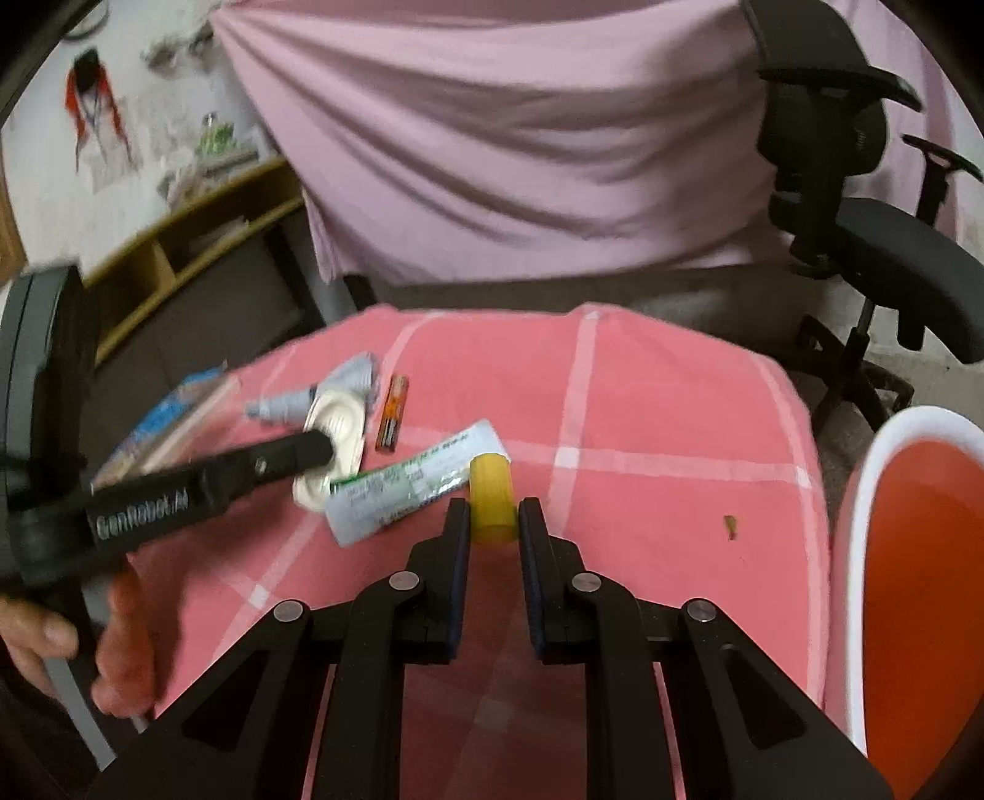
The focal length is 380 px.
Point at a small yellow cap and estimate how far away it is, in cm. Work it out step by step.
Location: (490, 482)
Edge pixels: (470, 499), (513, 497)
Span in the image = sqrt((513 - 470)^2 + (499 - 497)^2) = 43 px
True span ≈ 1.4 cm
Depth = focal length * true span / span in the image = 380 * 1.4 / 43 = 12.4 cm
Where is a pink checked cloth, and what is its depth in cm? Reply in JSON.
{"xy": [647, 431], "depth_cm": 14.9}
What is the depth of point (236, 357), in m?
1.05
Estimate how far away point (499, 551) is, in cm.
12.8
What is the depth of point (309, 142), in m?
0.70
